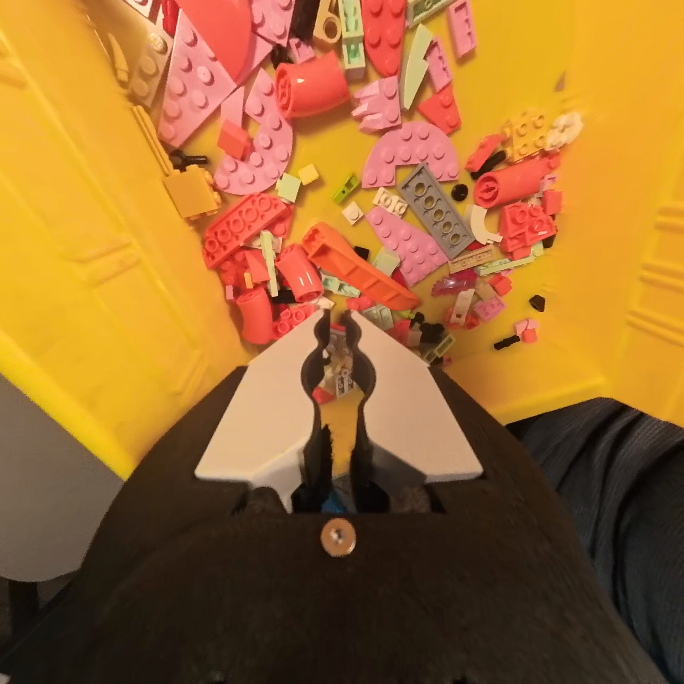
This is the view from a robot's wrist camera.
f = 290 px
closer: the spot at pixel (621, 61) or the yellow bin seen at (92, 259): The yellow bin seen at (92, 259).
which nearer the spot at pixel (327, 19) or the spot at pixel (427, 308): The spot at pixel (327, 19).
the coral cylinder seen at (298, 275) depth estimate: 14.4 cm.
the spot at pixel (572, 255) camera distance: 15.7 cm.
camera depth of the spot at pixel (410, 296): 16.2 cm.
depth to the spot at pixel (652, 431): 25.2 cm.
